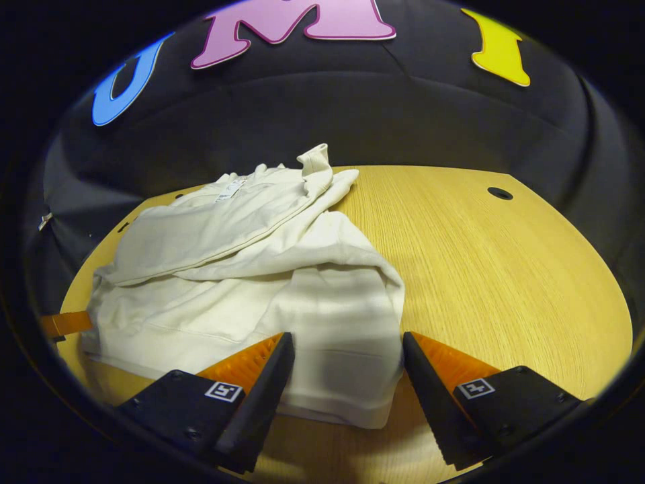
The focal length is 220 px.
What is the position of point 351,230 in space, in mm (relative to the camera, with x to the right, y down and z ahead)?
(32, -15, 235)

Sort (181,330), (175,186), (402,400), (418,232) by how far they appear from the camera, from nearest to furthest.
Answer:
(402,400) → (181,330) → (418,232) → (175,186)

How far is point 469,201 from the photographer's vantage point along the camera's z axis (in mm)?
288

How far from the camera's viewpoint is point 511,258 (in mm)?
181

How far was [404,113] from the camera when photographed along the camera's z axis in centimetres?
31.6

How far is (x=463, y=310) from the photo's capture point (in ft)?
0.49

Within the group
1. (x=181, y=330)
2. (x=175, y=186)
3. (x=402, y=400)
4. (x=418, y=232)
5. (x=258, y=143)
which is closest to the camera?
(x=402, y=400)

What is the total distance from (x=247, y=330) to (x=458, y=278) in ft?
0.69

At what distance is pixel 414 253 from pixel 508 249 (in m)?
0.13

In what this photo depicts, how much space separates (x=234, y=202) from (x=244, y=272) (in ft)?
0.62

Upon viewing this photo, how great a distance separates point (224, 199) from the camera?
1.187 feet

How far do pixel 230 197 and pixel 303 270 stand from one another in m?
0.27

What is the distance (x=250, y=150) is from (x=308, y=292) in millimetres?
394

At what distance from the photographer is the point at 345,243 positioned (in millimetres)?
210

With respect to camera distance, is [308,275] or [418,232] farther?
[418,232]

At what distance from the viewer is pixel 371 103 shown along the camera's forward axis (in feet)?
1.01

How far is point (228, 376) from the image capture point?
81mm

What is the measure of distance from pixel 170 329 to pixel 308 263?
17.1 centimetres

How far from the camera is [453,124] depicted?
311mm

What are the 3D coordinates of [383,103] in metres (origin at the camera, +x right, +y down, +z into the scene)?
(0.104, -0.289, 0.305)

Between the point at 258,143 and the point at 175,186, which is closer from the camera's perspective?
the point at 258,143

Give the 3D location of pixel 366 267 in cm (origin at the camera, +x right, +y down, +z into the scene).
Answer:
(3.9, 2.6, 18.7)

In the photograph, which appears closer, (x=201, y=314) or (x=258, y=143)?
(x=201, y=314)
